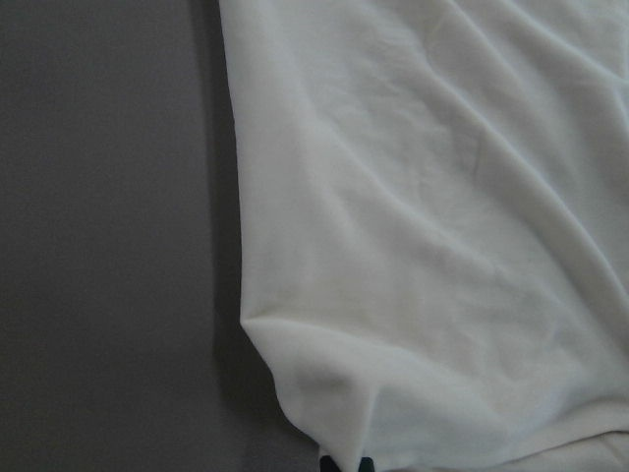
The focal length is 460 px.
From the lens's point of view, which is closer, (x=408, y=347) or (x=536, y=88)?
(x=408, y=347)

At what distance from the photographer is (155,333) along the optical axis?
0.552 feet

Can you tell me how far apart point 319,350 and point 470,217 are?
0.095 metres

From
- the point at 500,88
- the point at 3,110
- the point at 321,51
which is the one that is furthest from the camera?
the point at 500,88

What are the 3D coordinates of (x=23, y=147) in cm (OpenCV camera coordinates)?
(-10.4, -3.2, 16.3)

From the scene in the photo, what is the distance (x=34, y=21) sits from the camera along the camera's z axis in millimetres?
168

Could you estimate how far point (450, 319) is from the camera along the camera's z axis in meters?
0.192

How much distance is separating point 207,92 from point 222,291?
0.080 metres

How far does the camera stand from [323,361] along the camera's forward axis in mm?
155

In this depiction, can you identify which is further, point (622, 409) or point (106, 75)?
point (622, 409)

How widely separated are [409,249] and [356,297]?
0.033m

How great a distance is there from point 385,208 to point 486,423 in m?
0.092

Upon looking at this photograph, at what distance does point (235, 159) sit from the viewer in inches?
7.25

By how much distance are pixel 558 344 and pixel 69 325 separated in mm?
203

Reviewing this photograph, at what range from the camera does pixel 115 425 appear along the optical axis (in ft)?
0.529

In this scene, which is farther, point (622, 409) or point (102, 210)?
point (622, 409)

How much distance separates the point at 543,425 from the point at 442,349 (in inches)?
2.28

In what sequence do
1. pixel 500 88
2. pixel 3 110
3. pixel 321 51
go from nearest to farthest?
pixel 3 110 → pixel 321 51 → pixel 500 88

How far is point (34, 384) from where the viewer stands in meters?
0.156

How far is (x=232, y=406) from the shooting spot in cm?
17.4

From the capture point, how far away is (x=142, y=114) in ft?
0.575

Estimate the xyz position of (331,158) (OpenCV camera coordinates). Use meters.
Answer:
(0.007, -0.032, 0.184)

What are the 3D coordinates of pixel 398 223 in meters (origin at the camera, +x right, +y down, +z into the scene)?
(0.035, -0.006, 0.191)
